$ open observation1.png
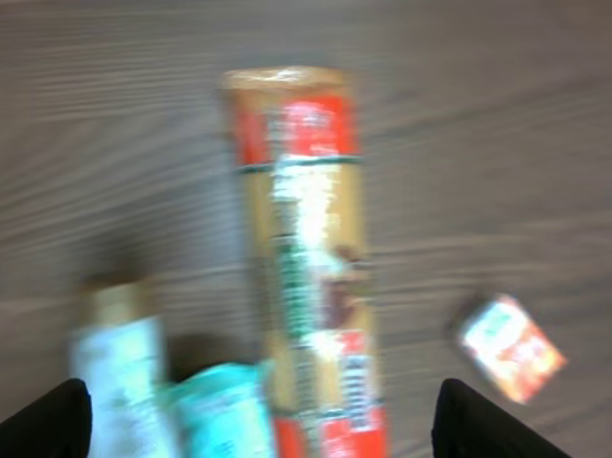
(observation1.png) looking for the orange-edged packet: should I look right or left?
right

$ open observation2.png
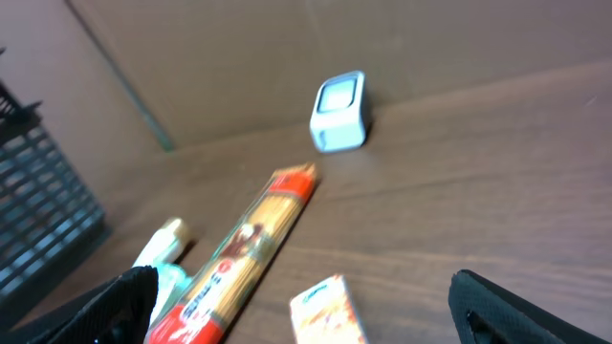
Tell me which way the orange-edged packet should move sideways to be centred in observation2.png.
right

